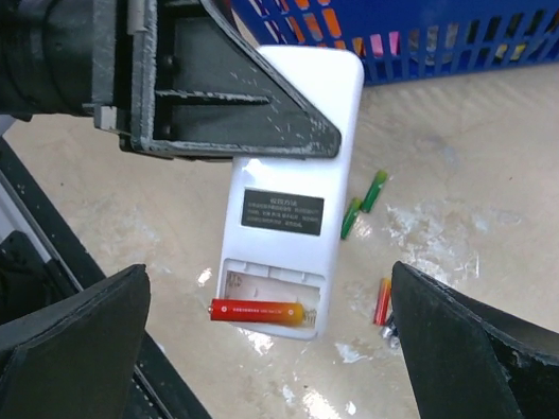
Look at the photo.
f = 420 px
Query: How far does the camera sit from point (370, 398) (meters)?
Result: 0.365
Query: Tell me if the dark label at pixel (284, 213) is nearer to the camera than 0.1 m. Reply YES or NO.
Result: NO
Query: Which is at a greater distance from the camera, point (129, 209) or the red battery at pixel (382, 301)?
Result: point (129, 209)
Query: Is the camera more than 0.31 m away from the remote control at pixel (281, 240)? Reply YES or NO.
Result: NO
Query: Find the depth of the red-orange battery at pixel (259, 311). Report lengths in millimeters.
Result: 190
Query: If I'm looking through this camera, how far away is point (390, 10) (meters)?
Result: 0.325
